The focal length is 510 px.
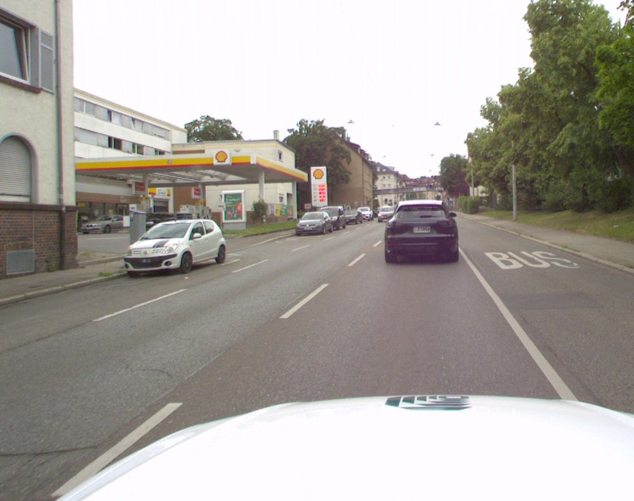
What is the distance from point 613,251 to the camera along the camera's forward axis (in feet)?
40.6

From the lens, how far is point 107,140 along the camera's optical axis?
182ft

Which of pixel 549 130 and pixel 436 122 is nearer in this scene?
pixel 549 130

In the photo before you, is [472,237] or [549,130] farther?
[549,130]

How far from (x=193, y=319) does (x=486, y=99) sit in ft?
126

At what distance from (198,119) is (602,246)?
7513 cm

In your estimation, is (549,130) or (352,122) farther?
(352,122)

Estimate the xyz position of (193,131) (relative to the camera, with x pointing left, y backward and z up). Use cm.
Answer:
(1682, -7781, 1724)

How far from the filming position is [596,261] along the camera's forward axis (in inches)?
454

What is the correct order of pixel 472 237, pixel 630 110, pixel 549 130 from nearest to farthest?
pixel 630 110
pixel 472 237
pixel 549 130

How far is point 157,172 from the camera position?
4410cm

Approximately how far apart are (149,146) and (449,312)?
60088 mm

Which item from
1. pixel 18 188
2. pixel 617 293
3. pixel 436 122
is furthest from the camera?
pixel 436 122

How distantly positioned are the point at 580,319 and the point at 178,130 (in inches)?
2663

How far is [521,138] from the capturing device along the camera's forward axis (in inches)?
1102

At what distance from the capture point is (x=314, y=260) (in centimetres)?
1547

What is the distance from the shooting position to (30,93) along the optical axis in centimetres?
1538

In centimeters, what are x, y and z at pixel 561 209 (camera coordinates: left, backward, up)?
(-1756, -3365, 279)

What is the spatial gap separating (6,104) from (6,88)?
0.43 m

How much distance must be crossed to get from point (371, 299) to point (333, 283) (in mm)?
2071

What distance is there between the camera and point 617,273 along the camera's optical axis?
31.7 ft

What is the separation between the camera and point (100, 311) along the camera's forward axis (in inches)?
388

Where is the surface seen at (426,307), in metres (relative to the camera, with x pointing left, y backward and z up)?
(-1.68, -7.46, -0.83)
